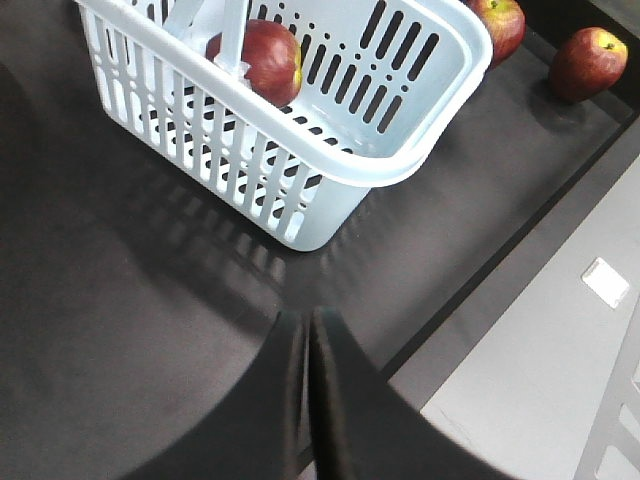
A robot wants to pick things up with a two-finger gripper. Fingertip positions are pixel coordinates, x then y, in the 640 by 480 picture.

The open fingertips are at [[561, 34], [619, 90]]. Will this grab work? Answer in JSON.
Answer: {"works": true}

